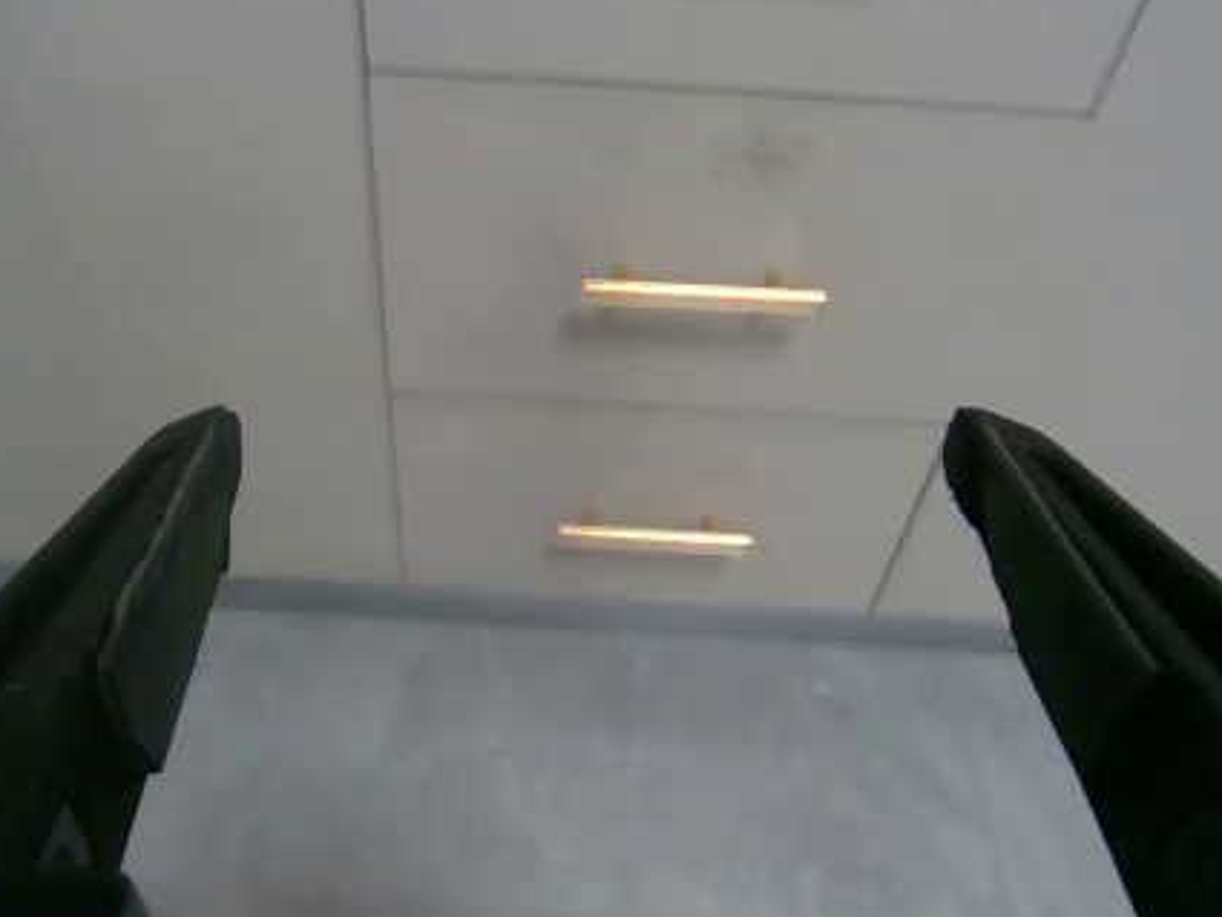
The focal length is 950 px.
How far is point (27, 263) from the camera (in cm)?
61.8
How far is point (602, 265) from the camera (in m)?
0.596
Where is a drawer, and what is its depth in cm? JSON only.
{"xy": [513, 467], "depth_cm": 72.4}
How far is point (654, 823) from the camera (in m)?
0.742
